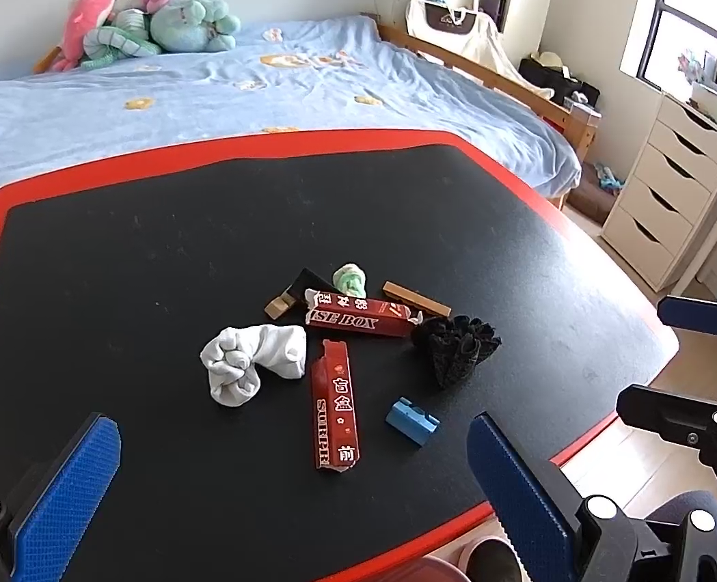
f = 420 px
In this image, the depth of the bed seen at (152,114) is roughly 726 millimeters.
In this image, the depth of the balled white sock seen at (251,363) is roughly 253 millimeters.
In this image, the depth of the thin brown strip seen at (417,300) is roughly 355 millimeters.
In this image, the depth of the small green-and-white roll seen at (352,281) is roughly 341 millimeters.
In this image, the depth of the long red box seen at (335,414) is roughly 253 millimeters.
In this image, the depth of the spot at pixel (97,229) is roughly 358 millimeters.
